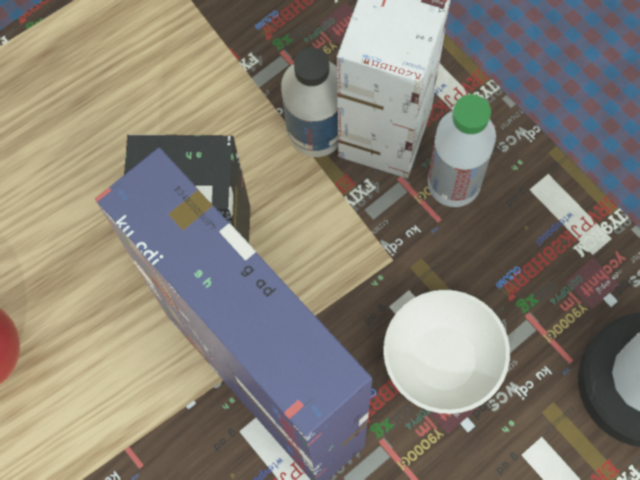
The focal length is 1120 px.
Can you measure the bowl seen at (446,351) to the box seen at (388,80)? -> 26.2 centimetres
What's the distance to the bottle seen at (311,103) from the camera position? -> 96.3 centimetres
Taking depth into account, what's the distance between the bottle seen at (311,103) and point (290,133)? -> 8.0 centimetres
Work out which of point (290,133) and the box seen at (388,80) is closer to the camera. -> the box seen at (388,80)
